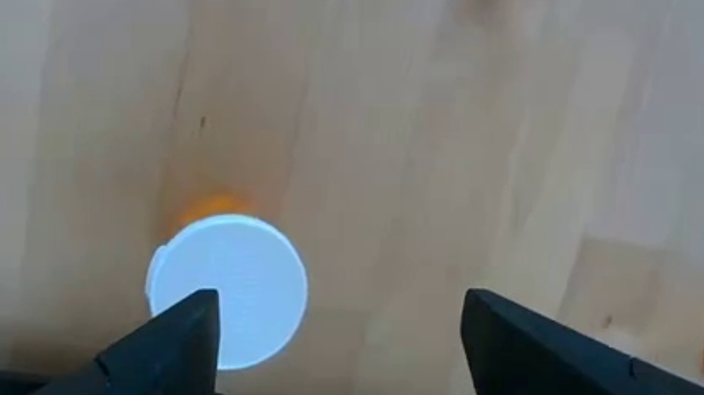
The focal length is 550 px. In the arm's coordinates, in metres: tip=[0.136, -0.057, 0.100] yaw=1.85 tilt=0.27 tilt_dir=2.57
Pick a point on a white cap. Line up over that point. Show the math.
White cap: at (233, 255)
Going straight down, the gripper lands at: (289, 261)
Error right in the picture ≈ -0.017 m
Error up in the picture ≈ 0.004 m
Picture right, in the arm's axes = (cos(yaw), sin(yaw)) = (cos(1.85), sin(1.85)) = (-0.276, 0.961)
Picture up, in the arm's axes = (-sin(yaw), cos(yaw)) = (-0.961, -0.276)
Move = error right × picture right + error up × picture up = -0.017 × (-0.276, 0.961) + 0.004 × (-0.961, -0.276) = (0.001, -0.017) m
Goal = tip + move = (0.136, -0.057) + (0.001, -0.017) = (0.137, -0.074) m
Distance to move = √(0.001² + (-0.017)²) = 0.017 m
Lined up before moving (within 0.02 m)? 0.017 < 0.02, so yes
